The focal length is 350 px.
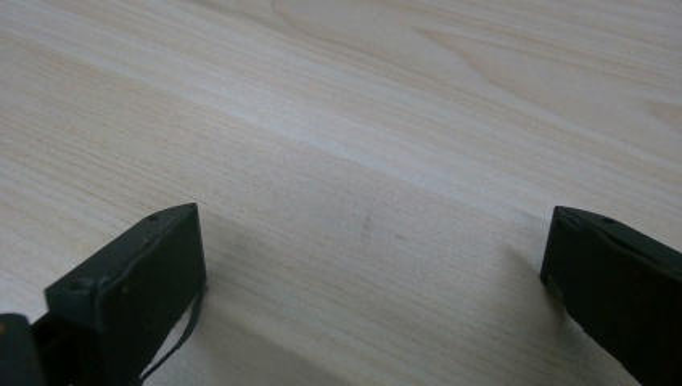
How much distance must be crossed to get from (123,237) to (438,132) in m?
0.10

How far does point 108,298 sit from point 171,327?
0.067 feet

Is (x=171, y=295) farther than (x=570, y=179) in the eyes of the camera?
No

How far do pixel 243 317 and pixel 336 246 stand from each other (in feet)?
0.10

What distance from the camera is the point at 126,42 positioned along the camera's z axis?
0.460 feet

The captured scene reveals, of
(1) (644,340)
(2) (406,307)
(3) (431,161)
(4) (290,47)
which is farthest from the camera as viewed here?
(4) (290,47)

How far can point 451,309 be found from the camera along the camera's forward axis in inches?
3.75

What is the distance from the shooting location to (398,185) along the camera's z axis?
0.11m

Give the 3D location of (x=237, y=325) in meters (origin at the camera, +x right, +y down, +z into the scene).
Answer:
(-0.028, 0.036, 0.094)

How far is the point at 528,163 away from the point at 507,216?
0.072ft

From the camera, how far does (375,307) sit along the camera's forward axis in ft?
0.31

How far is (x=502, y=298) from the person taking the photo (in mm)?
96

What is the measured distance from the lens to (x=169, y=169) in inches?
4.50

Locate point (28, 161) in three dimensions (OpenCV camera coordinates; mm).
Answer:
(-104, -10, 116)

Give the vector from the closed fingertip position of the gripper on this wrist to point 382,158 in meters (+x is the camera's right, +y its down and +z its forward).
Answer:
(0.005, -0.018, 0.004)

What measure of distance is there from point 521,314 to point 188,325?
0.09 m

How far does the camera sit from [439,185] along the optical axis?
112 mm

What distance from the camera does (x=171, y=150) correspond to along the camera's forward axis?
0.385 feet

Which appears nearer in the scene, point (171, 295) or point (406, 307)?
point (171, 295)

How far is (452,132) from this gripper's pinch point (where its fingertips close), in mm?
41

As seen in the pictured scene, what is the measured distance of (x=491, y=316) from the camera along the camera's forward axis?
0.09 meters

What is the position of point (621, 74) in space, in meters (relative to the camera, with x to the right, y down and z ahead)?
(0.107, -0.045, 0.132)

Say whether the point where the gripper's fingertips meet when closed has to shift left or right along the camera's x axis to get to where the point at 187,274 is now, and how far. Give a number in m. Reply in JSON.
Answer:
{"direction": "left", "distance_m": 0.042}

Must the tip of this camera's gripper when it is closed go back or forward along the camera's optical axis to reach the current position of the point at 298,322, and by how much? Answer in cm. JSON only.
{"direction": "back", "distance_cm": 1.8}

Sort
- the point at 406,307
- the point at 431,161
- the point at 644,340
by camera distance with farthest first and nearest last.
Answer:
the point at 431,161
the point at 406,307
the point at 644,340

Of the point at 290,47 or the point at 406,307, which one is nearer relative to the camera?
the point at 406,307

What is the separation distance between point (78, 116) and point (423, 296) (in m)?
0.13
